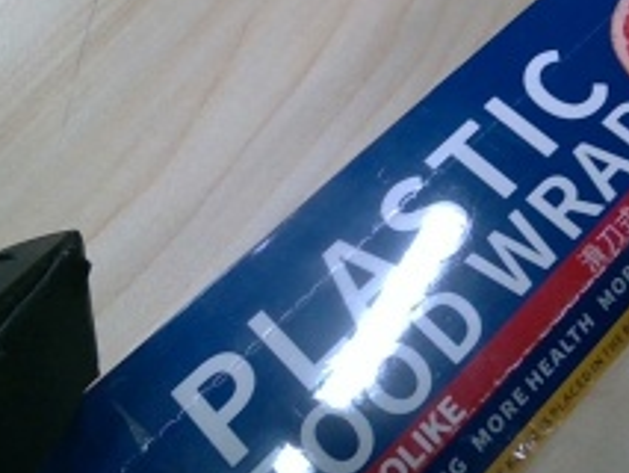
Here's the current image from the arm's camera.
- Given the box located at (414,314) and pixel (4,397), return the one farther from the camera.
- The box located at (414,314) lies farther out.
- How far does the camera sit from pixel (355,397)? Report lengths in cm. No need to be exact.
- Around 9 cm.
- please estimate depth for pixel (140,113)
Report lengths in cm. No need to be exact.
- Somewhere near 16 cm.
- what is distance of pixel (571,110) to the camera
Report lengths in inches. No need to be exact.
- 4 in, roughly.
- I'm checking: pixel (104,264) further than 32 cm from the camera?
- No
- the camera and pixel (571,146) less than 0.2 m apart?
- Yes
